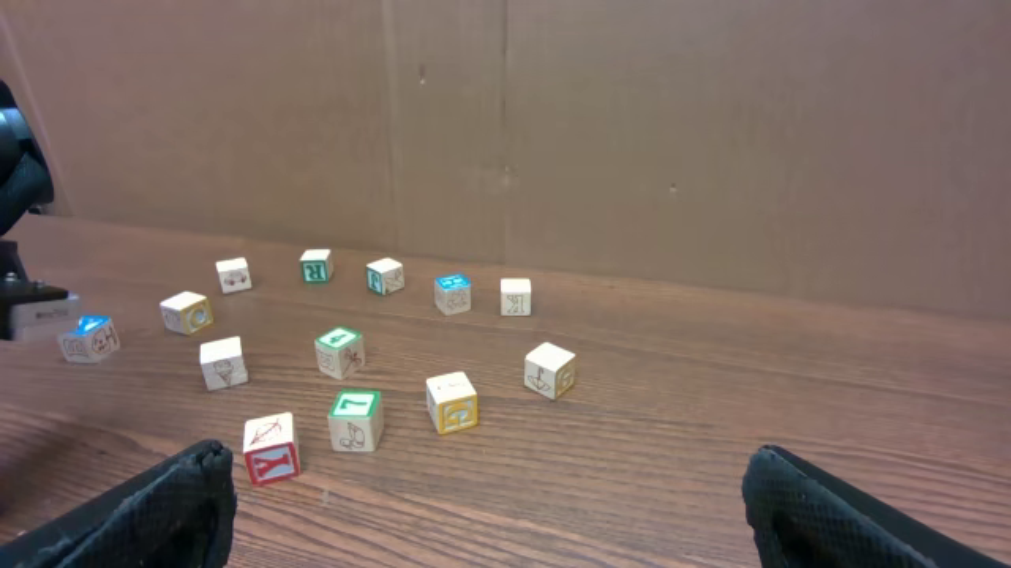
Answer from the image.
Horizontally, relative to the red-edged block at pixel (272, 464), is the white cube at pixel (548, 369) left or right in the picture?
right

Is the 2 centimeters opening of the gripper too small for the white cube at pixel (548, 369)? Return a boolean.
true

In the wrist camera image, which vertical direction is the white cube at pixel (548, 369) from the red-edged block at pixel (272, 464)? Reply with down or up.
up

